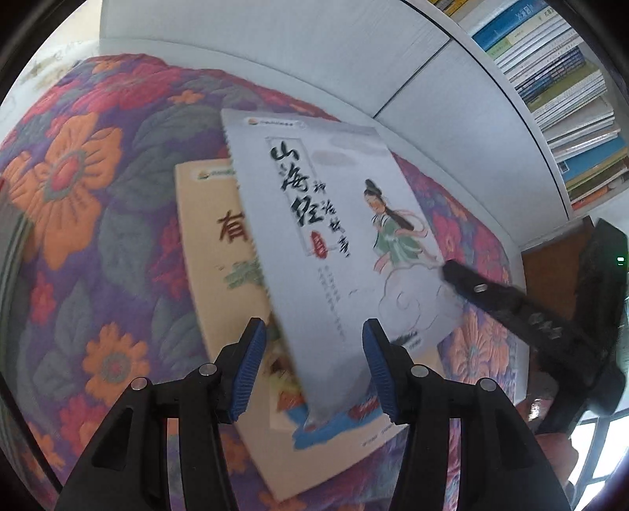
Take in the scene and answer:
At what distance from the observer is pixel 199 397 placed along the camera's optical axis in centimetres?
6.1

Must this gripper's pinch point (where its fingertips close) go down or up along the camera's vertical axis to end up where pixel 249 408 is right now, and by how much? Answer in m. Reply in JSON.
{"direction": "down", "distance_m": 0.045}

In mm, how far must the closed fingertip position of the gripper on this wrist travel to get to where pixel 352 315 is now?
32

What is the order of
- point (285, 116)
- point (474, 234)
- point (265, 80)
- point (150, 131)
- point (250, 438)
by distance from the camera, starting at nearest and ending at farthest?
point (250, 438), point (150, 131), point (285, 116), point (265, 80), point (474, 234)

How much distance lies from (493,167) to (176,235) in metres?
0.45

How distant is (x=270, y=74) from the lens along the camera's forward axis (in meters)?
0.23

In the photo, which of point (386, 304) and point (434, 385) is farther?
point (386, 304)

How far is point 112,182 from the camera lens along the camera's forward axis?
0.11 meters

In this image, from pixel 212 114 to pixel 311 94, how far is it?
0.470 feet

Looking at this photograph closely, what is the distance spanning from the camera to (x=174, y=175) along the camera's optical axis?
133 millimetres

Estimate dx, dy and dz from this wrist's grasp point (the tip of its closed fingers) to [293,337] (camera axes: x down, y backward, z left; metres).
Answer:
(0.007, 0.001, 0.010)

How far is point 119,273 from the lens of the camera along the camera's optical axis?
10.3 cm

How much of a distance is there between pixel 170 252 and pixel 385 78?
311 millimetres

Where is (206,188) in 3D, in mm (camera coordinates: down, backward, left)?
(-47, -137, 66)

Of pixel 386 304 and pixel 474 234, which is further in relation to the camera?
pixel 474 234

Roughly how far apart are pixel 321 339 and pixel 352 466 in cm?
10.3

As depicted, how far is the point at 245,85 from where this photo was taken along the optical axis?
19.6cm

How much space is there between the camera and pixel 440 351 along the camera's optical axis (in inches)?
7.50

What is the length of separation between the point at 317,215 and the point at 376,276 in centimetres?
5.9

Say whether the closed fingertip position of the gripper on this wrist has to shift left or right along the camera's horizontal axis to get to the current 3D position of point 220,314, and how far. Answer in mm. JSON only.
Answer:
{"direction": "left", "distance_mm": 48}

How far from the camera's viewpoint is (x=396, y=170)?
0.732ft

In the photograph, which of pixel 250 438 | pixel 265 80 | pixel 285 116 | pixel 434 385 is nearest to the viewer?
pixel 434 385

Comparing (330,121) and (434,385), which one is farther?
(330,121)

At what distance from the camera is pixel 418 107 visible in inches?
10.19

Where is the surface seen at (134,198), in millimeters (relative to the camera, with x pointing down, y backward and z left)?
(-40, -117, 111)

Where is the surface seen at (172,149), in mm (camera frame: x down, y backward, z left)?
(-79, -136, 98)

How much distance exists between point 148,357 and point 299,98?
27.9 centimetres
